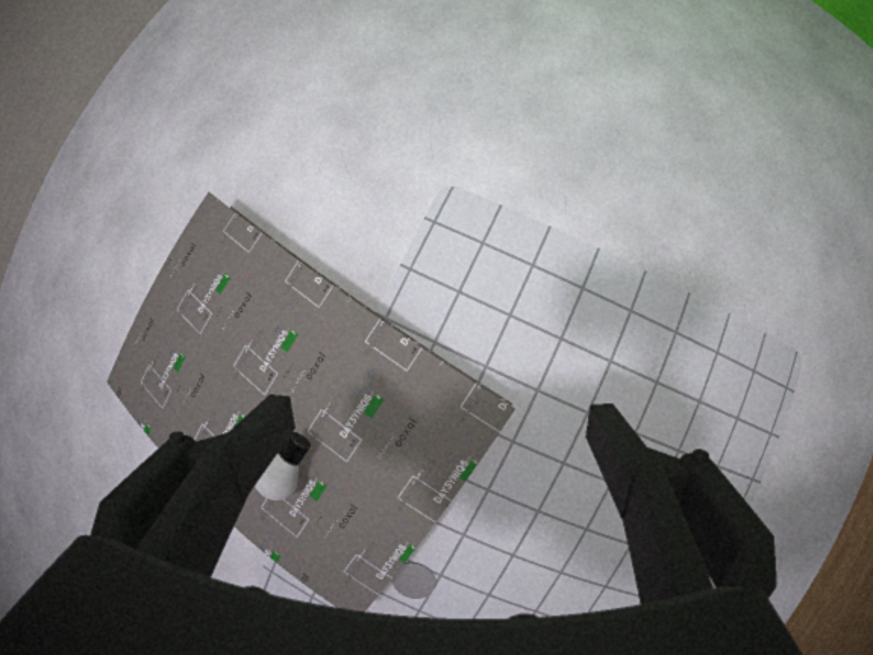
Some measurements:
the bulb left/right of gripper	Left.
up/down move to align with the coin (tool frame)	Down 134 mm.
TCP approach distance the coin	39 mm.
fingers closest to the book or point (534, 106)	The book.
